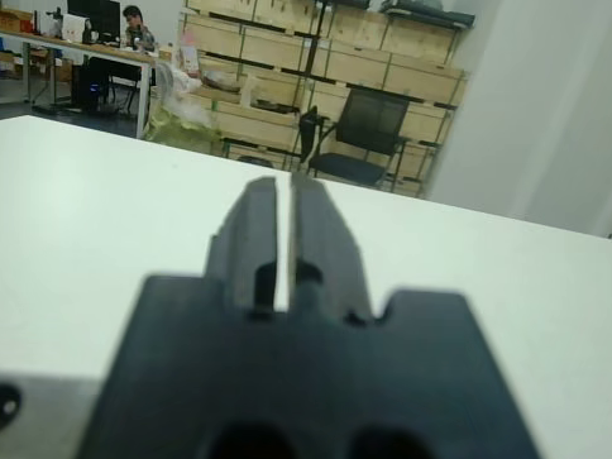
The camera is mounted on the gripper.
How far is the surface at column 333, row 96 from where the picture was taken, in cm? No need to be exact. roughly 289 centimetres
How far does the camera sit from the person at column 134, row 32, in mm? roughly 3342 millimetres
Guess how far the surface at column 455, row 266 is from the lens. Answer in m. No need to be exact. roughly 0.46 metres
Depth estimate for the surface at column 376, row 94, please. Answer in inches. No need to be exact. roughly 101 inches
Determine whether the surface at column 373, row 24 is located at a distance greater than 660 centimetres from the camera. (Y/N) N
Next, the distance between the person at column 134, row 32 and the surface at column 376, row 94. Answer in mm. roughly 2419 millimetres
